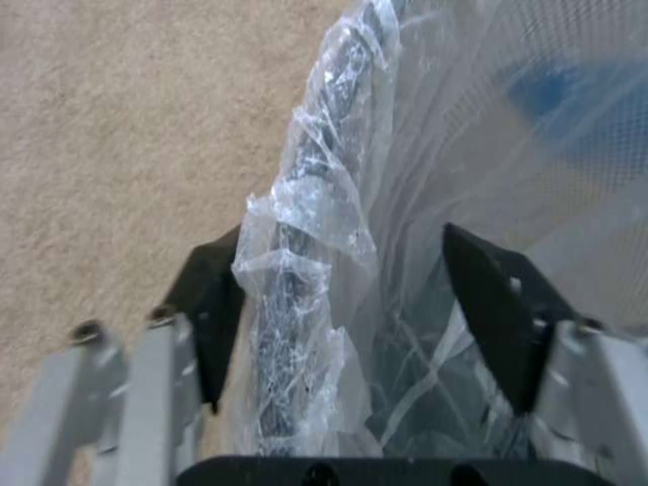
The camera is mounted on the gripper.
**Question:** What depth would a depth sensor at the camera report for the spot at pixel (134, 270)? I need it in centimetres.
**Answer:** About 32.5 cm from the camera.

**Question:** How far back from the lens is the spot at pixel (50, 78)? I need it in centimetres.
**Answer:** 37.7 cm or so.

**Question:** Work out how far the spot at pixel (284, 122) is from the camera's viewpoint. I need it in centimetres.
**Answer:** I'd estimate 36.6 cm.

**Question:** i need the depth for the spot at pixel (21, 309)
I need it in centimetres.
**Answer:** Close to 31.7 cm.

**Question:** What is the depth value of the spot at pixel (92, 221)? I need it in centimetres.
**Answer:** It's about 33.6 cm away.

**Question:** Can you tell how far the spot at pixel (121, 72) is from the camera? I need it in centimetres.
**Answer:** 37.7 cm or so.

